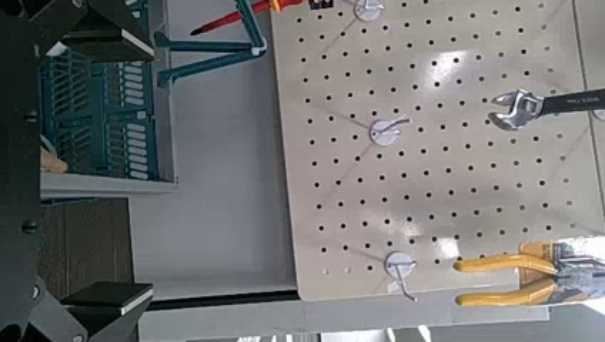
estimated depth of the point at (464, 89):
406 mm
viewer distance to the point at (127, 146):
336 mm
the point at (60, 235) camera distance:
356 mm
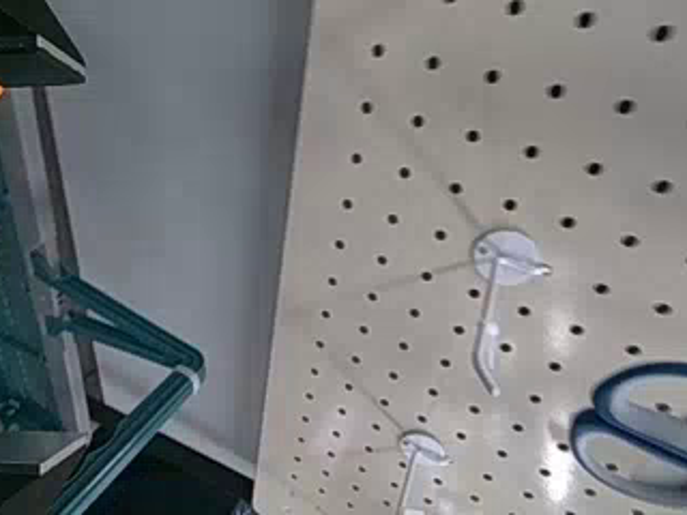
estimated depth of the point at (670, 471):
191 mm
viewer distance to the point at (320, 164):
278 mm
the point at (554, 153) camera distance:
229 mm
